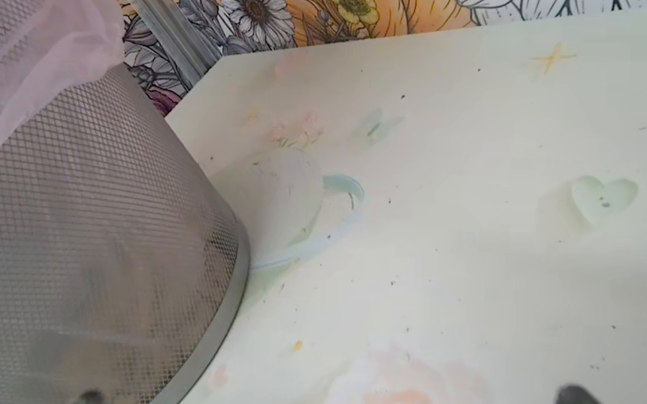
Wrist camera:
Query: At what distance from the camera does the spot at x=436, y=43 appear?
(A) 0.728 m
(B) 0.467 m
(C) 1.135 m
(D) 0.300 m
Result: (B)
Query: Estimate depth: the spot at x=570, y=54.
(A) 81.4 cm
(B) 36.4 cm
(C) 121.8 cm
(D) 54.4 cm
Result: (B)
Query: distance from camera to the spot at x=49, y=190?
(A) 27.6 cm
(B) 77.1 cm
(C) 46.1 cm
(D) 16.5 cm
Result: (A)
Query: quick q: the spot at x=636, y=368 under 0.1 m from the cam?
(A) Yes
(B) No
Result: (B)
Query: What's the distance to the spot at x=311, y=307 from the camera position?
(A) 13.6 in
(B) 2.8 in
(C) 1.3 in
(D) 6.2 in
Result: (A)
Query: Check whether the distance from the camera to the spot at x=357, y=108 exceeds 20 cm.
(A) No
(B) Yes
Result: (B)
